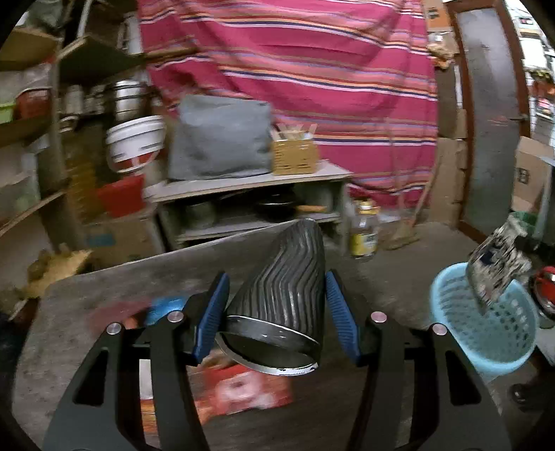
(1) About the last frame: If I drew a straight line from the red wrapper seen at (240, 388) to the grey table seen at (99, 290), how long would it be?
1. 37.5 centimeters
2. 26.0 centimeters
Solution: 1
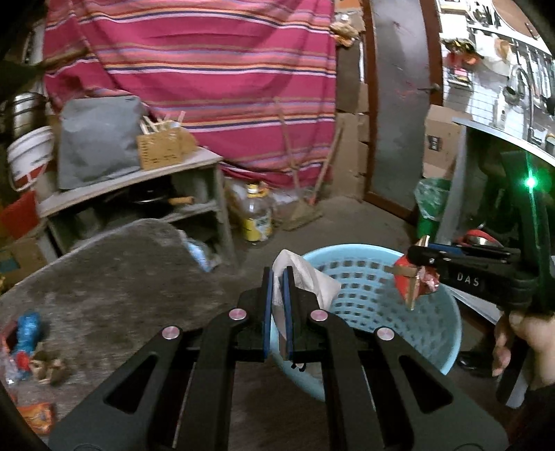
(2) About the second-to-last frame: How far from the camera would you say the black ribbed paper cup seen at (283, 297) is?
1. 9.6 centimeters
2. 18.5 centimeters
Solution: 1
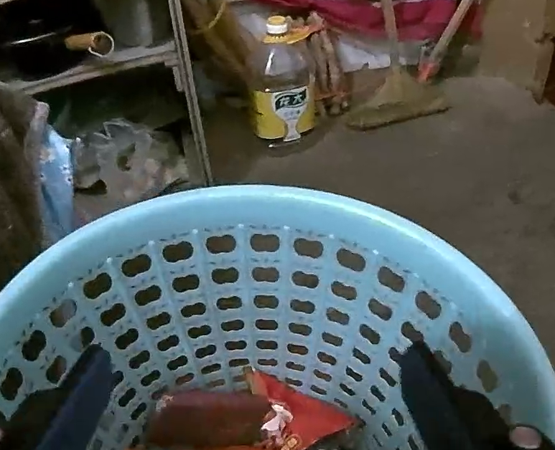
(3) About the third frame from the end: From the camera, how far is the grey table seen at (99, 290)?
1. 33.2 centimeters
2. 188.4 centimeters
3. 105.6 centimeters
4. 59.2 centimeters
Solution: 1
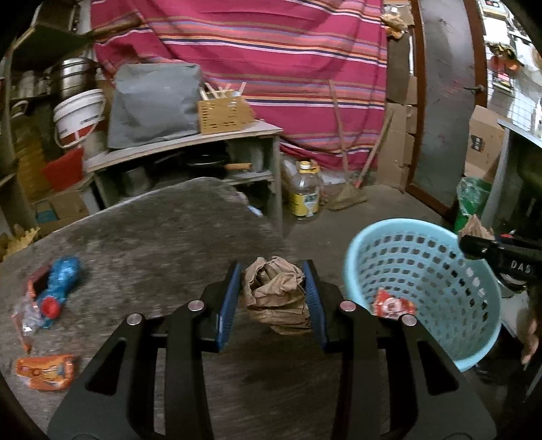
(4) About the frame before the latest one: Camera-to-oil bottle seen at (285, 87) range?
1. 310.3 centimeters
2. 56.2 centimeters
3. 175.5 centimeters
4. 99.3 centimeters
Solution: 4
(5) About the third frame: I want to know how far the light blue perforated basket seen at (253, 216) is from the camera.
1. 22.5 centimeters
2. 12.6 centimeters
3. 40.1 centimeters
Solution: 1
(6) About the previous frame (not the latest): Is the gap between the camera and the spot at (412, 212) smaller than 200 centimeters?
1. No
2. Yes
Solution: 2
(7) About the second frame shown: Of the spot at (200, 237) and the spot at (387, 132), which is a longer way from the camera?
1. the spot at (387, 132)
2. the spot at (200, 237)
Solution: 1
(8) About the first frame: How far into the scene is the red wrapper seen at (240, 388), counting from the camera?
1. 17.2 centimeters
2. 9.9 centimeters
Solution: 1
